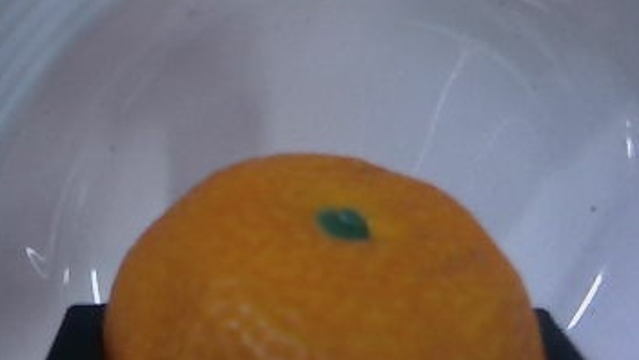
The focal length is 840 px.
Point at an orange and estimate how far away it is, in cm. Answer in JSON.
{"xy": [322, 333], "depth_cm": 11.1}
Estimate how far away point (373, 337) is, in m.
0.111
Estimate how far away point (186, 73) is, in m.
0.166
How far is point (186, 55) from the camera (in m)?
0.164
